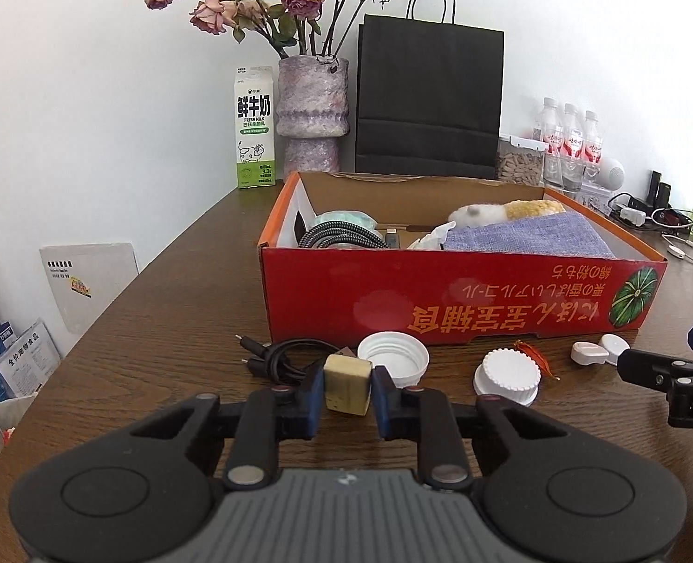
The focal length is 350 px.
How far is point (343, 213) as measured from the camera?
282 mm

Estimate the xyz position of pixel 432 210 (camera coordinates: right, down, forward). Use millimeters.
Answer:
(106, -88, 412)

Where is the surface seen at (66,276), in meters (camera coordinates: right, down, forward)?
(-0.885, -0.022, 0.831)

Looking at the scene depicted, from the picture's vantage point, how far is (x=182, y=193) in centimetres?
72.5

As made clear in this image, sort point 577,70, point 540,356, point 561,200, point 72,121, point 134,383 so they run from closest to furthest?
point 134,383
point 540,356
point 561,200
point 577,70
point 72,121

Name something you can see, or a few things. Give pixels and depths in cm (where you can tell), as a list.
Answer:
- wooden table [175,312]: 25.7 cm
- tan block [347,389]: 15.4 cm
- braided cable [338,240]
- black cable coil [282,363]
- open white cap [394,355]: 19.5 cm

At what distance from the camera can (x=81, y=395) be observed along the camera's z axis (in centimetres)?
16.8

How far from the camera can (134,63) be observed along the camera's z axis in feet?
1.87

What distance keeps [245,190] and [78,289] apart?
72.7 cm

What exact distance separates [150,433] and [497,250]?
261 millimetres

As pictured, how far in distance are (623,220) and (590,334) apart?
55.4cm

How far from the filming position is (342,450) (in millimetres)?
155

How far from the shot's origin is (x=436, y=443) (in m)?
0.07

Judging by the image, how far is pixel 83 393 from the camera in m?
0.17

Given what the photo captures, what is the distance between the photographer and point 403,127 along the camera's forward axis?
55.3 centimetres

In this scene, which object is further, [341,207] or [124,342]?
[341,207]

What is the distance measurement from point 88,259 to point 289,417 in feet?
3.37

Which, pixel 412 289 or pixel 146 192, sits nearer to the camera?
pixel 412 289
